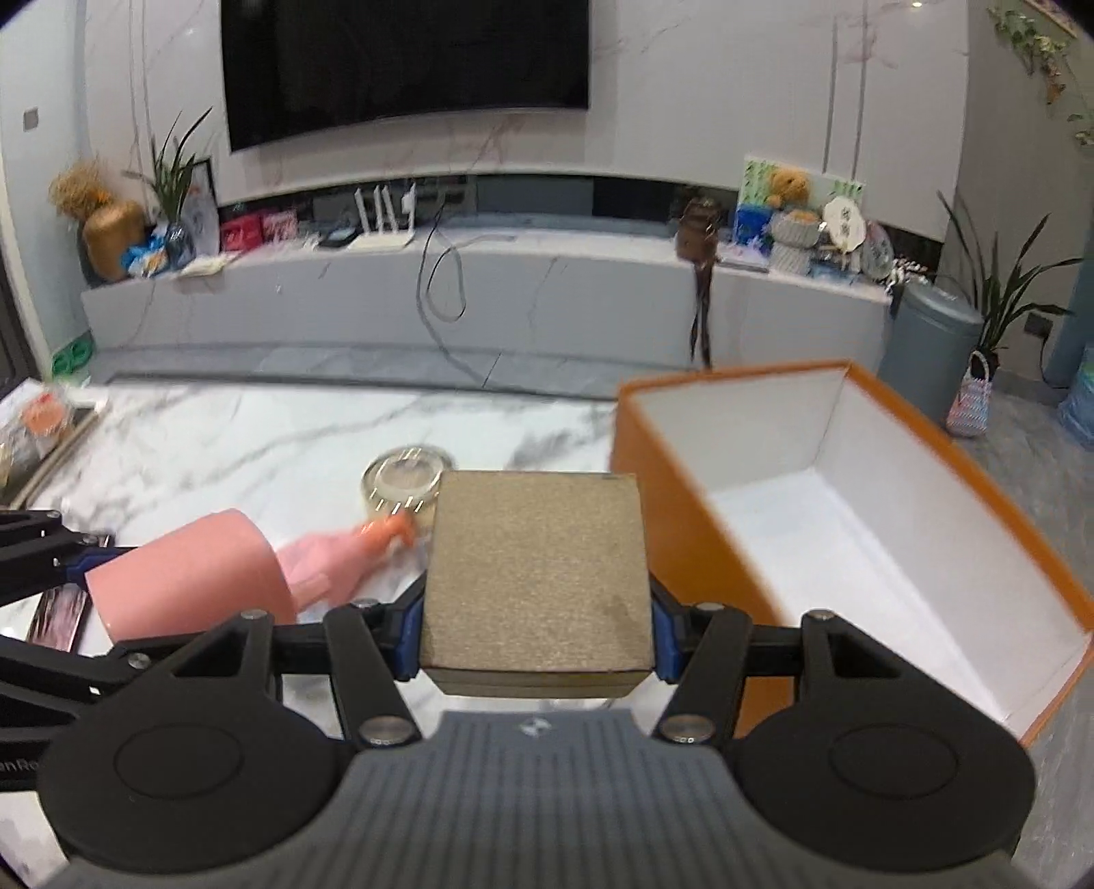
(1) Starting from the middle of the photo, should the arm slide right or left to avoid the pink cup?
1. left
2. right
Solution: 2. right
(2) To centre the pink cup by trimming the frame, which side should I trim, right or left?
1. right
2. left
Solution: 1. right
